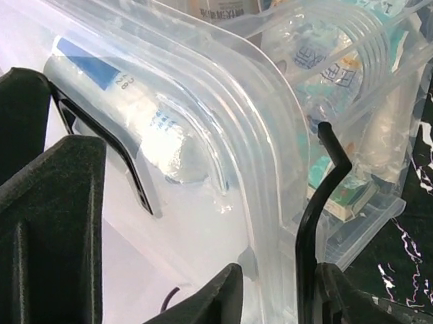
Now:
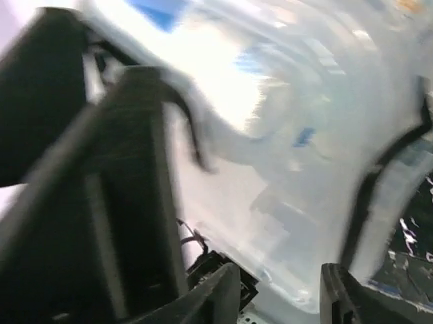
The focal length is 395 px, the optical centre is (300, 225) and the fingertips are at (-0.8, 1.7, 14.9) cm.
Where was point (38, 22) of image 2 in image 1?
[5, 80]
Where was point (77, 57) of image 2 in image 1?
[42, 112]
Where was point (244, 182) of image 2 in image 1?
[189, 224]
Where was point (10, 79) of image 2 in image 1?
out of view
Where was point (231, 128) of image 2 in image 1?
[164, 175]
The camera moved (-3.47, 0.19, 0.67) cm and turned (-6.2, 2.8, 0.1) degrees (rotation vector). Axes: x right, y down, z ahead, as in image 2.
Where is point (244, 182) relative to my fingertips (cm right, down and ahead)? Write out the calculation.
In image 1: (189, 224)
Lens distortion: small
With the camera's turn undone = (189, 224) rotated by (6.2, -2.8, -0.1) degrees = (167, 181)
Parallax in x = 167 − 244 = -77 px
Pixels from centre = 167 − 300 = -133 px
Depth = (focal length × move right − pixels from centre × move ahead) ÷ parallax = (395 × (-3.47) − (-133) × 0.67) ÷ (-77) = (-1370.65 − (-89.11)) ÷ (-77) = -1281.54 ÷ (-77) = 16.6 cm
Right of the camera = (x − centre x) × depth ÷ focal length = (244 − 300) × 16.6 ÷ 395 = -2.4 cm
Down from the camera = (y − centre y) × depth ÷ focal length = (182 − 225) × 16.6 ÷ 395 = -1.8 cm
From the fingertips = (right, down, depth) − fingertips = (-2.4, -1.8, 16.6) − (-0.8, 1.7, 14.9) = (-1.6, -3.5, 1.7) cm
If I closed now, would that point be between the fingertips? no
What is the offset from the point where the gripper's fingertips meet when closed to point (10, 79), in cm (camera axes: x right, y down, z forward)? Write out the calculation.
In image 1: out of view, so can't triangulate
Depth ≈ 15.9 cm
Right of the camera ≈ -11.9 cm
Down from the camera ≈ -6.0 cm
From the fingertips = (right, down, depth) − fingertips = (-11.9, -6.0, 15.9) − (-0.8, 1.7, 14.9) = (-11.1, -7.7, 1.0) cm
If I closed now, would that point be between the fingertips? no
